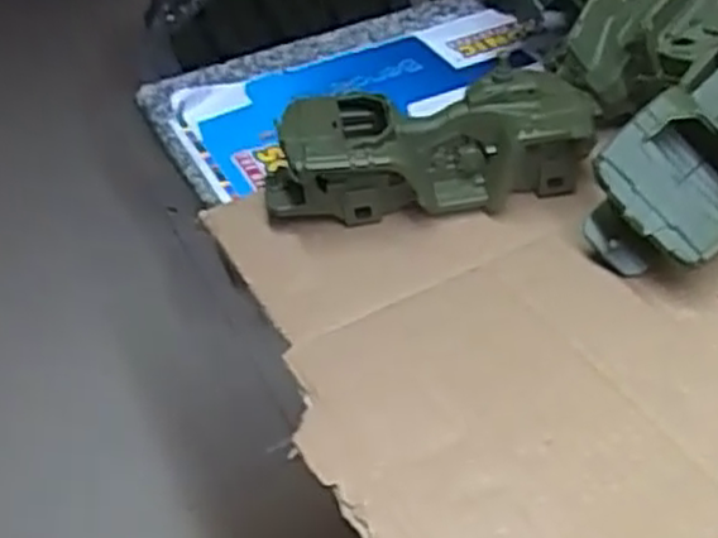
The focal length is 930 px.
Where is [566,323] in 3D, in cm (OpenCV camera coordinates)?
(10.4, 2.8, 45.7)

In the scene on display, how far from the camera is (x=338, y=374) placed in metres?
0.456

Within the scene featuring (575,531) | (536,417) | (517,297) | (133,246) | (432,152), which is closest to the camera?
(575,531)

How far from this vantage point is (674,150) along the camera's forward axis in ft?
1.476

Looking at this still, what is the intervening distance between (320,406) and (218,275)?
4.201 ft

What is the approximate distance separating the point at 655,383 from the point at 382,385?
0.129 m

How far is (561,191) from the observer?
53.1 centimetres

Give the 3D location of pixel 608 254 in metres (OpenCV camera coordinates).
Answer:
(0.130, -0.008, 0.473)

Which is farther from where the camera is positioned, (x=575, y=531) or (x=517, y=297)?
(x=517, y=297)

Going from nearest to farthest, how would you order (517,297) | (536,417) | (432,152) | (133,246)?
(536,417), (517,297), (432,152), (133,246)

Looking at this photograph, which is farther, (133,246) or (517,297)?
(133,246)

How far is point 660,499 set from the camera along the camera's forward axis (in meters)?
0.371

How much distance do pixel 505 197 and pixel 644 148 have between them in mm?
102

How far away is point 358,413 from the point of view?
431 mm

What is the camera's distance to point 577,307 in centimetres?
46.6

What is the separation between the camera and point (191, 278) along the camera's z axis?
177.4 centimetres

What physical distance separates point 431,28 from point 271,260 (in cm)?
29.2

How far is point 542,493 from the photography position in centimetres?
38.2

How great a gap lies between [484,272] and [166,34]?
172.1cm

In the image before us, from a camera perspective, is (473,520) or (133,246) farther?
(133,246)

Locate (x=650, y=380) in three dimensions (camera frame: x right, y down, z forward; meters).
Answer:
(0.136, 0.052, 0.422)

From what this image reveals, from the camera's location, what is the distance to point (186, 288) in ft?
5.879

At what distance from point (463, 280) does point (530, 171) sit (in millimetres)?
82
